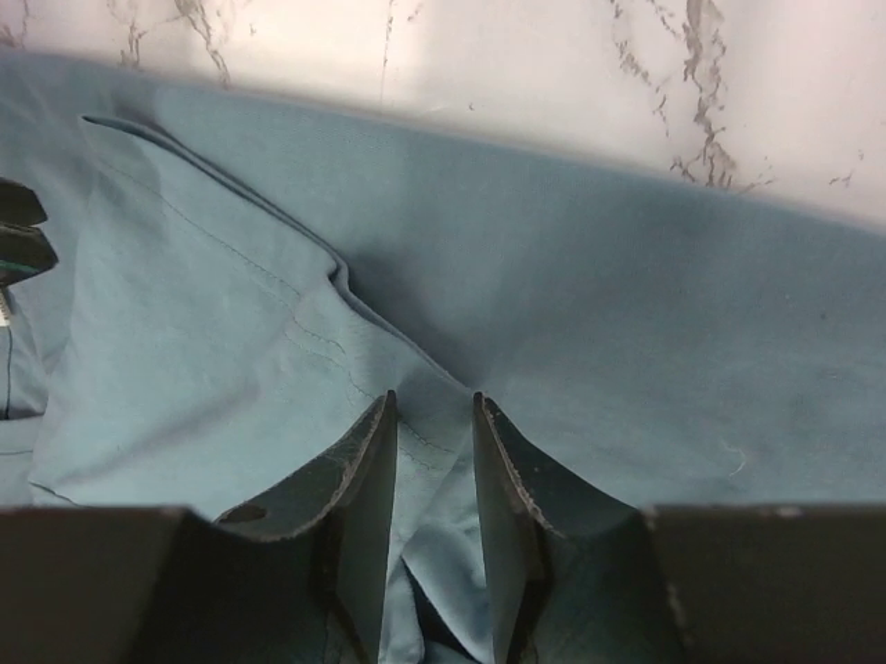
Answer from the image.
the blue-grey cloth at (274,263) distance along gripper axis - 54 mm
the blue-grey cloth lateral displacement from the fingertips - left by 53 mm
